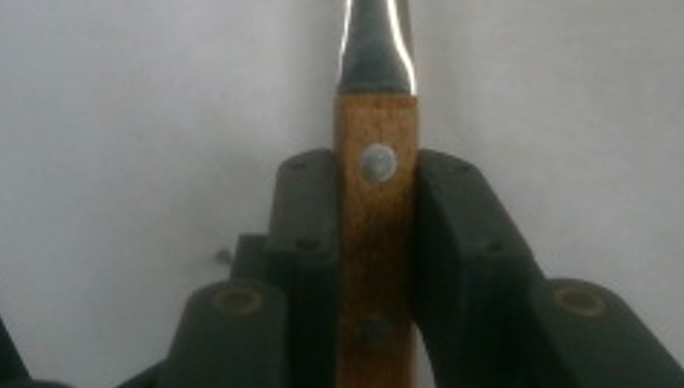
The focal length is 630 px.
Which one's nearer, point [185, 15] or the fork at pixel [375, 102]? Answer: fork at pixel [375, 102]
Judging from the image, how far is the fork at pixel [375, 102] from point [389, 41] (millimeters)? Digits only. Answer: 9
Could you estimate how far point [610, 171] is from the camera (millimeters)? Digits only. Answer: 123
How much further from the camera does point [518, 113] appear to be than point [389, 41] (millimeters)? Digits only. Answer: 37
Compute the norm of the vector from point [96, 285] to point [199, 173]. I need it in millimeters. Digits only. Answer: 30
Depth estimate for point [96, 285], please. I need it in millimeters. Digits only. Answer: 122
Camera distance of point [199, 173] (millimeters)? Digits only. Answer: 121
